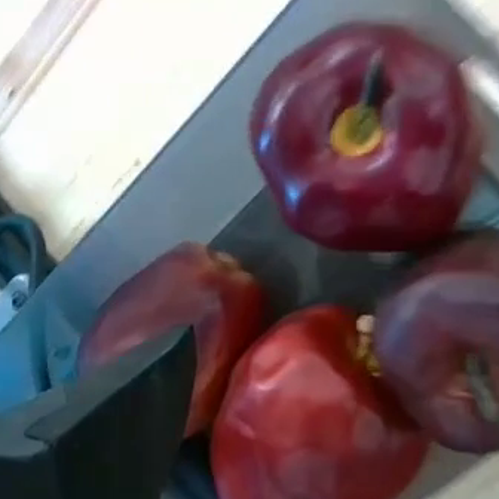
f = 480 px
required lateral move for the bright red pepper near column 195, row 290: Left
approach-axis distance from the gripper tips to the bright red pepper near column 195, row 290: 5.9 cm
